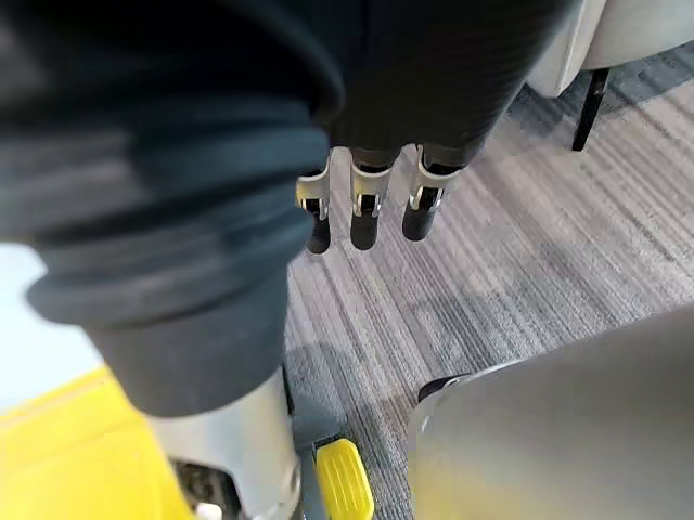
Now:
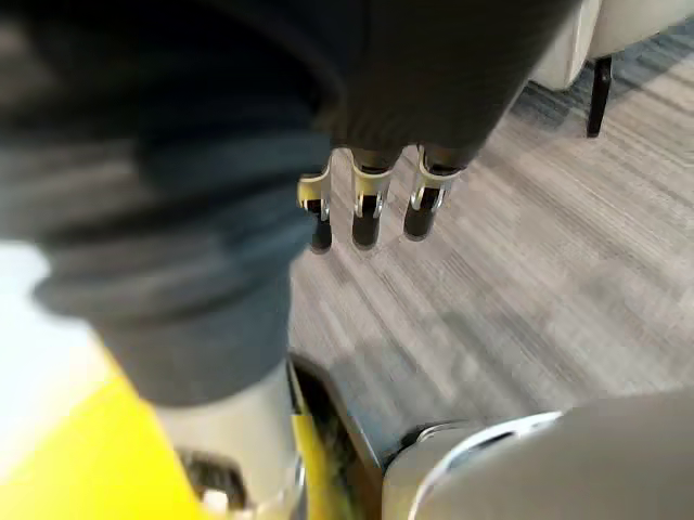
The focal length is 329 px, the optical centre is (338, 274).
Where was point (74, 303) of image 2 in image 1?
on the gripper
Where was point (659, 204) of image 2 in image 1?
[622, 229]
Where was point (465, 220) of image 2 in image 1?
[438, 215]
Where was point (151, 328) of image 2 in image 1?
on the gripper
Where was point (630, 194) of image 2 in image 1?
[597, 215]
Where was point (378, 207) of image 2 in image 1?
on the gripper
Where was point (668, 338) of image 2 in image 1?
hidden
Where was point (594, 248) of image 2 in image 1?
[550, 262]
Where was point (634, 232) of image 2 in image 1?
[591, 253]
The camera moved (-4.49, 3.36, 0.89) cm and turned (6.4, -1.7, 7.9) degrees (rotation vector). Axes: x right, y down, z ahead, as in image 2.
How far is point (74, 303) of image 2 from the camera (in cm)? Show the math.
Same point in image 1: it moves with the camera, so can't triangulate
Depth ≈ 4.5 cm
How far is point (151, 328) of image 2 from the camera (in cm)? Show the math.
Same point in image 1: it moves with the camera, so can't triangulate
Depth ≈ 4.9 cm
